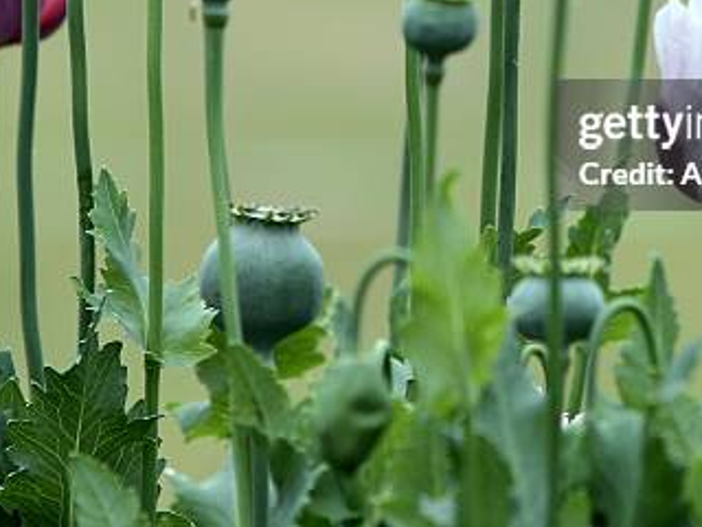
* **nearer of the green stem at (x=156, y=110) and the serrated green leaf at (x=453, y=310):** the serrated green leaf
